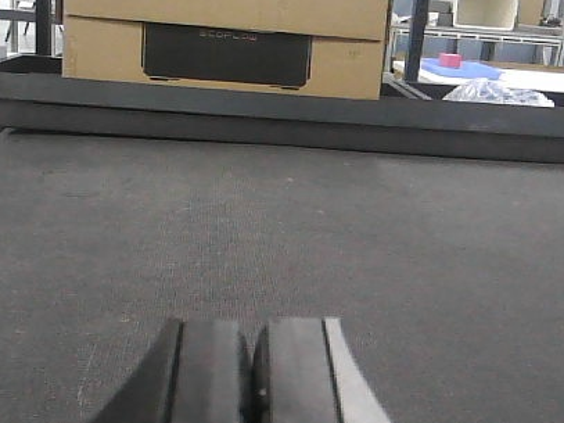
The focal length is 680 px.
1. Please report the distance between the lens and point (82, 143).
89.0 centimetres
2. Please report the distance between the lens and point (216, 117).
93.8 centimetres
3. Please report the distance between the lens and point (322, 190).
78.1 centimetres
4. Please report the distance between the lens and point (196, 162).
84.4 centimetres
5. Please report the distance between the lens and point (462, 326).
50.0 centimetres
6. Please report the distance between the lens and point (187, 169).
81.5 centimetres
